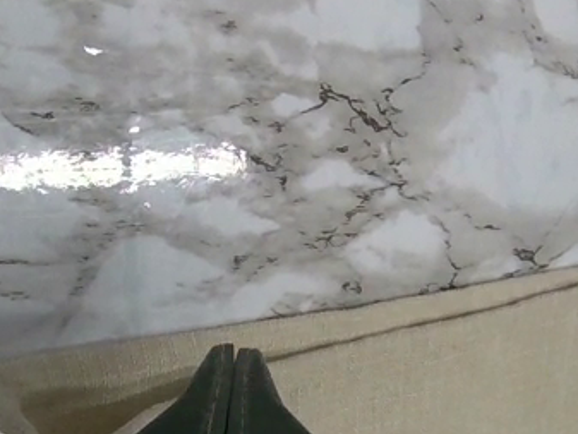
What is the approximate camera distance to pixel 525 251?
0.264 meters

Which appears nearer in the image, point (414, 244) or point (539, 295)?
point (414, 244)

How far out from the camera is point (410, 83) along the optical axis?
0.716 ft

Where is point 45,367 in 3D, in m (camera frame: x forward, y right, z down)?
(0.157, -0.058, 0.036)

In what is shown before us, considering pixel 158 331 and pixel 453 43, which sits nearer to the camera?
pixel 158 331

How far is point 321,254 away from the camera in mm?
205

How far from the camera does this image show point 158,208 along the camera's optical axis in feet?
0.563

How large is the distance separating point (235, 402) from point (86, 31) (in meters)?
0.097

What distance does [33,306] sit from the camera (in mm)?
155

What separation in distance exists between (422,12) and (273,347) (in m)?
0.114

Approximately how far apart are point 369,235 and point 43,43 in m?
0.112

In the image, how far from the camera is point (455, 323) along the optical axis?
9.54 inches

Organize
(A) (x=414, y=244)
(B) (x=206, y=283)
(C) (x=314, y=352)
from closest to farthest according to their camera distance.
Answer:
(B) (x=206, y=283) < (C) (x=314, y=352) < (A) (x=414, y=244)

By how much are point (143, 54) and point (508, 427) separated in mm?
206

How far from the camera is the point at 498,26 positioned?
240 millimetres

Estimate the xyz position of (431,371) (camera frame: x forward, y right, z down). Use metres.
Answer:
(0.238, 0.051, 0.055)

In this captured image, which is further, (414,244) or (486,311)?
(486,311)

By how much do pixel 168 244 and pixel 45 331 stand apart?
38 millimetres

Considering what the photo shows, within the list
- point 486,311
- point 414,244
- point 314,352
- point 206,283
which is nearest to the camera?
point 206,283

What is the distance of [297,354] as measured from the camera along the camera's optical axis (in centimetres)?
20.1

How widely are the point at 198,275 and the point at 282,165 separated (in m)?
0.040

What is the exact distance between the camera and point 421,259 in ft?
0.755

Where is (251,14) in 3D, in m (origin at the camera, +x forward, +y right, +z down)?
(0.182, -0.010, -0.053)
